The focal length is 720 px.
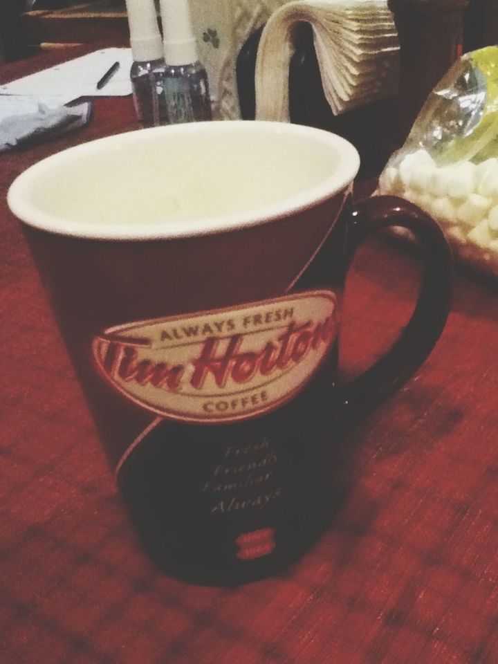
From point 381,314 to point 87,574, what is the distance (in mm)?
233

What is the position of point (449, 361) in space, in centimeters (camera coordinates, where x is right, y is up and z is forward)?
(11, -2, 38)

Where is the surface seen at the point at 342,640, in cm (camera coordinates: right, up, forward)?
(3, -10, 24)

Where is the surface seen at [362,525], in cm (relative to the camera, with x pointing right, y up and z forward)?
(4, -8, 28)

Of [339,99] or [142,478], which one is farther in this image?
[339,99]

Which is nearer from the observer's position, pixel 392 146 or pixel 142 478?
pixel 142 478

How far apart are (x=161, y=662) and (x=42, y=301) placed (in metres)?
0.29

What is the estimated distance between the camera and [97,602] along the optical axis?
260 mm

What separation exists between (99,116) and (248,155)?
2.07 ft

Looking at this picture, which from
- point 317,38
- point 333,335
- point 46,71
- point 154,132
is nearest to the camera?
point 333,335

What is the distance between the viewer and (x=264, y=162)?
0.30m

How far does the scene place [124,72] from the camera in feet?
3.53

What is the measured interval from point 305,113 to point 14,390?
37cm

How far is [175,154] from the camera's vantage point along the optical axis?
302 millimetres

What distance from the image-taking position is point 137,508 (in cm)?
26

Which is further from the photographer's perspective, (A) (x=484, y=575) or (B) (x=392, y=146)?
(B) (x=392, y=146)

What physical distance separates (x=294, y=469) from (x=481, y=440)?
106 mm

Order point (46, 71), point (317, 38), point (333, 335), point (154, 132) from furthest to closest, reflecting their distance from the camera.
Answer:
point (46, 71) → point (317, 38) → point (154, 132) → point (333, 335)

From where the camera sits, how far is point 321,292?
23 cm

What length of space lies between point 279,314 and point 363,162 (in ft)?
1.48

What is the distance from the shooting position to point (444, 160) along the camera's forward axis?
1.51ft

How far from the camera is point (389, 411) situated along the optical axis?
1.13 feet

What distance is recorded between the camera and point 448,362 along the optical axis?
376 mm
